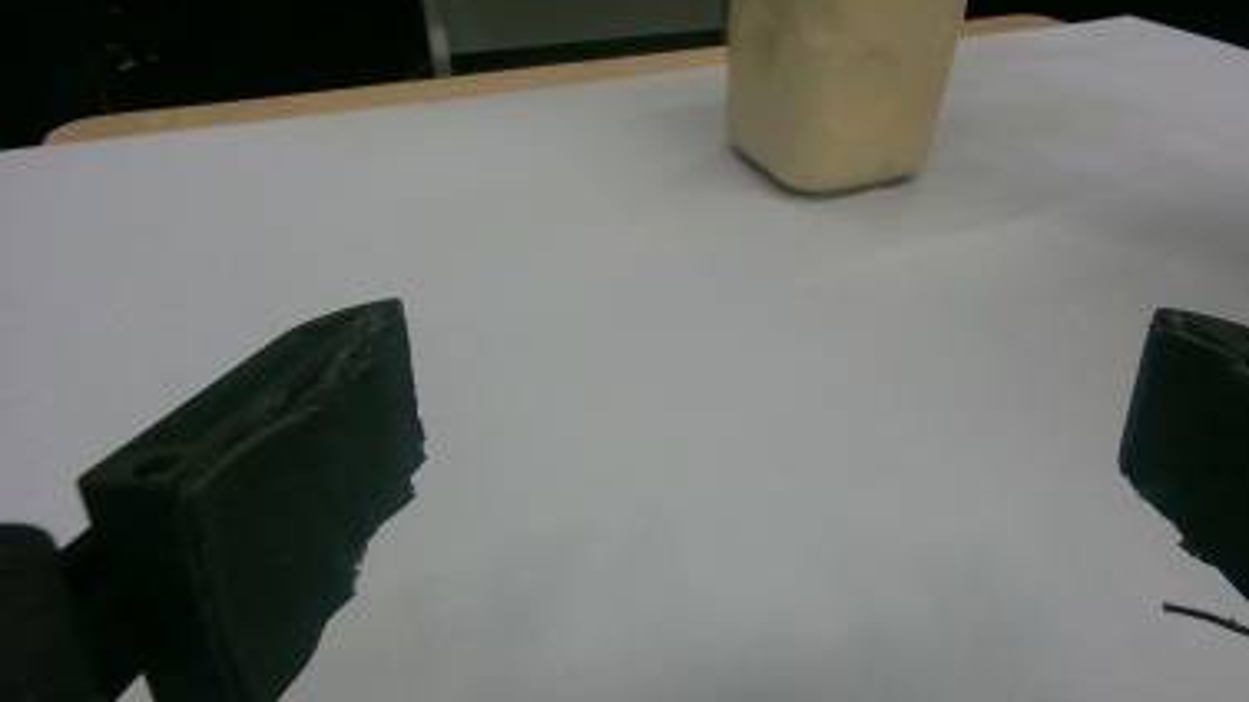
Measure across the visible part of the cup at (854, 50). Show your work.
Actual size ≈ 9.7 cm
Edges: (729, 43), (951, 56)
Size in pixels = √((951 − 729)² + (56 − 43)²) = 222 px
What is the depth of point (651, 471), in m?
0.197
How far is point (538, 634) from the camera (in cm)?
15.9
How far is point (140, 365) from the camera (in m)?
0.222
